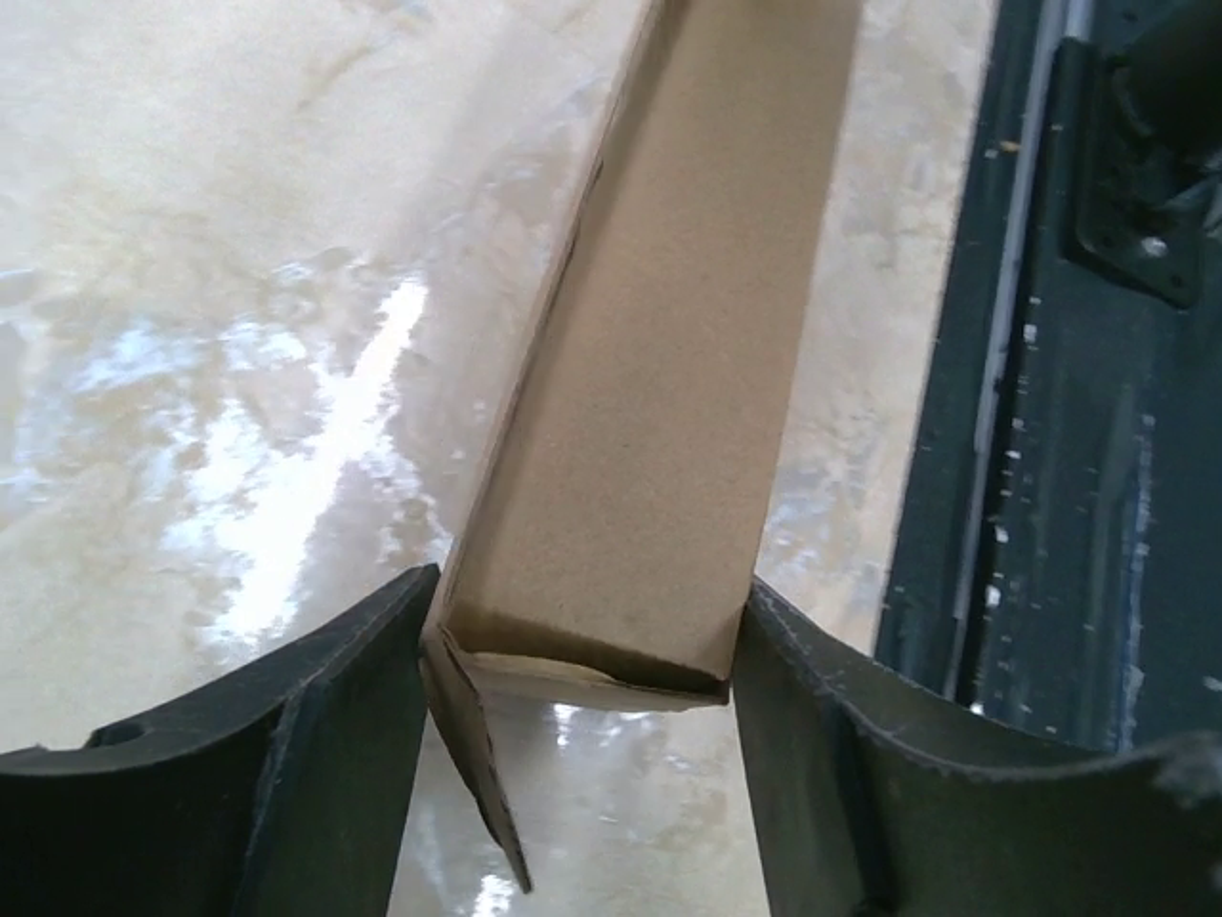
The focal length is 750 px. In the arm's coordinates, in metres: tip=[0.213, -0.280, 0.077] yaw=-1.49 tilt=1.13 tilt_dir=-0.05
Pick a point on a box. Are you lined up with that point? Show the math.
Box: pixel (596, 583)
Where the gripper would land if it went straight down: (582, 587)
Gap right in the image ≈ -0.004 m
Gap up in the image ≈ -0.002 m
Image right, in the arm's axes = (cos(yaw), sin(yaw)) = (cos(-1.49), sin(-1.49)) = (0.081, -0.997)
Image up, in the arm's axes = (-sin(yaw), cos(yaw)) = (0.997, 0.081)
Move = gap right · image right + gap up · image up = -0.004 · (0.081, -0.997) + (-0.002) · (0.997, 0.081) = (-0.002, 0.004) m
New position = tip + move = (0.213, -0.280) + (-0.002, 0.004) = (0.211, -0.276) m
Distance to move = √((-0.002)² + 0.004²) = 0.004 m
Lined up (within 0.02 m)? 0.004 < 0.02, so yes
